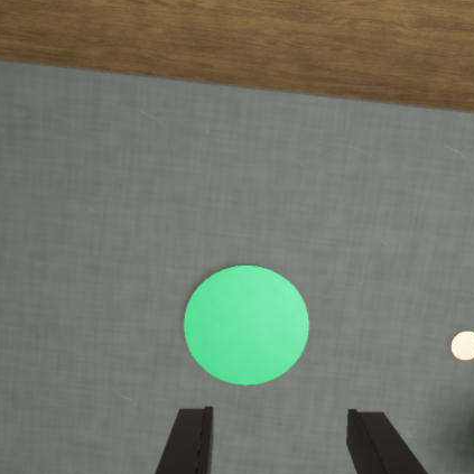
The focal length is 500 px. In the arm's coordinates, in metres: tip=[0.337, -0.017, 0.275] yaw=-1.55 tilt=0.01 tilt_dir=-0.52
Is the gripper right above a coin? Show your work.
Coin: at (465, 345)
Going straight down, the gripper lands at: (248, 237)
Error right in the picture ≈ 0.167 m
Error up in the picture ≈ -0.082 m
Picture right, in the arm's axes = (cos(yaw), sin(yaw)) = (cos(-1.55), sin(-1.55)) = (0.021, -1.000)
Picture up, in the arm's axes = (-sin(yaw), cos(yaw)) = (1.000, 0.021)
Move = error right × picture right + error up × picture up = 0.167 × (0.021, -1.000) + (-0.082) × (1.000, 0.021) = (-0.078, -0.169) m
Goal = tip + move = (0.337, -0.017) + (-0.078, -0.169) = (0.259, -0.186) m
Length of the move = √((-0.078)² + (-0.169)²) = 0.186 m
Lined up (within 0.02 m)? 0.186 ≥ 0.02, so no
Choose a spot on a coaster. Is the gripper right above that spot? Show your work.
Coaster: at (245, 324)
Going straight down, the gripper lands at: (248, 237)
Error right in the picture ≈ -0.001 m
Error up in the picture ≈ -0.066 m
Picture right, in the arm's axes = (cos(yaw), sin(yaw)) = (cos(-1.55), sin(-1.55)) = (0.021, -1.000)
Picture up, in the arm's axes = (-sin(yaw), cos(yaw)) = (1.000, 0.021)
Move = error right × picture right + error up × picture up = -0.001 × (0.021, -1.000) + (-0.066) × (1.000, 0.021) = (-0.066, 0.000) m
Goal = tip + move = (0.337, -0.017) + (-0.066, 0.000) = (0.271, -0.017) m
Length of the move = √((-0.066)² + 0.000²) = 0.066 m
Lined up (within 0.02 m)? 0.066 ≥ 0.02, so no
